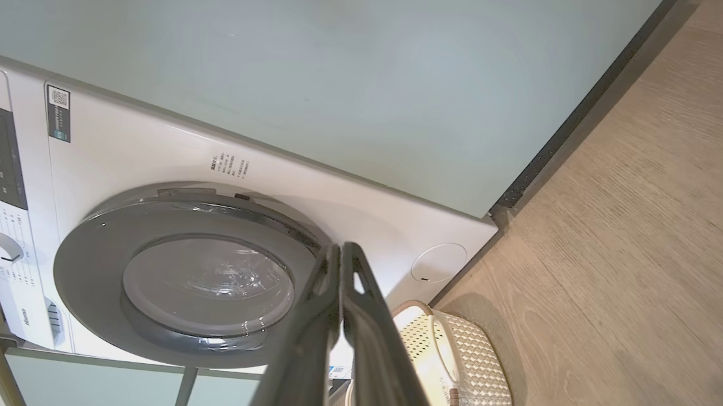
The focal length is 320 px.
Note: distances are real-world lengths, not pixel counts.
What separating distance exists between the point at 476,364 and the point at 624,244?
0.26 metres

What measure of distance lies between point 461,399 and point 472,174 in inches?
12.50

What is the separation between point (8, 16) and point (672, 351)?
76.6cm

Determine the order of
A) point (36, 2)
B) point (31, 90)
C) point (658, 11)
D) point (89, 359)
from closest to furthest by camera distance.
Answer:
point (36, 2), point (31, 90), point (658, 11), point (89, 359)

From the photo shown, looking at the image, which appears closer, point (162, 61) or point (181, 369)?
point (162, 61)

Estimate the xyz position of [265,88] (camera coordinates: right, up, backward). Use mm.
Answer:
(-111, 132, -360)

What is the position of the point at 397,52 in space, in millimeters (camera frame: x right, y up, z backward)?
(40, 172, -366)

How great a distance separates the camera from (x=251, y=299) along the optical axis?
0.62 meters

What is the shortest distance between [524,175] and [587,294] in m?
0.20

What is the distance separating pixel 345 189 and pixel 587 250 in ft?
1.18

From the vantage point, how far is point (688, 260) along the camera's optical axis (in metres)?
0.36

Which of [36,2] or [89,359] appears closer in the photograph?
[36,2]

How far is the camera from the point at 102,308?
0.50 metres

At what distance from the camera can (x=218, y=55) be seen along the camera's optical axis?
329 mm

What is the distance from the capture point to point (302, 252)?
48.0 cm

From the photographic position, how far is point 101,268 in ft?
1.46

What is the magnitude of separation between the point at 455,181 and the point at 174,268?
19.22 inches

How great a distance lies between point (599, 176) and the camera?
19.08 inches

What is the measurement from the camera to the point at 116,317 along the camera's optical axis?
20.73 inches

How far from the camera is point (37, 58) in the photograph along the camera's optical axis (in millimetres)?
286

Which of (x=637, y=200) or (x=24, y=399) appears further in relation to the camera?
(x=24, y=399)

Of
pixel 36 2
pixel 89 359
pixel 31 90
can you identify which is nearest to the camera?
pixel 36 2

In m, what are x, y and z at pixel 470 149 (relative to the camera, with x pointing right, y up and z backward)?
(0.154, 0.077, -0.464)
